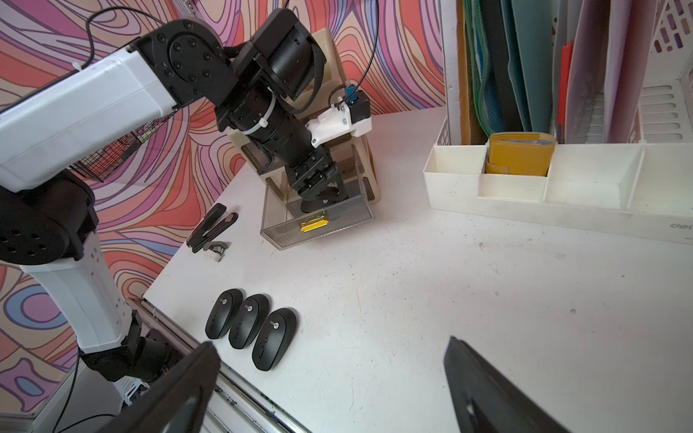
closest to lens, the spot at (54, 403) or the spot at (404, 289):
The spot at (404, 289)
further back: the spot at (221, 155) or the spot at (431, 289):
The spot at (221, 155)
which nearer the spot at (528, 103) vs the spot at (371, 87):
The spot at (528, 103)
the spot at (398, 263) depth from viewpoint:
437 millimeters
